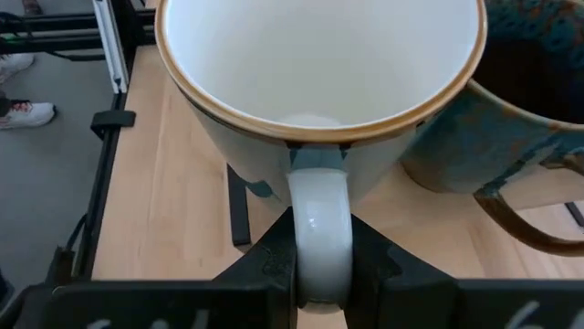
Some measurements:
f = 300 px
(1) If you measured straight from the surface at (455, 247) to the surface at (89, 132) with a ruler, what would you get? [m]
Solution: 1.565
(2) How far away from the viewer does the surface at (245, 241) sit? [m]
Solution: 0.172
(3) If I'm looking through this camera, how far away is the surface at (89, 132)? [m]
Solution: 1.381
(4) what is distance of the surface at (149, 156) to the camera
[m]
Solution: 0.410
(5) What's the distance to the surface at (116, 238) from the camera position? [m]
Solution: 0.353
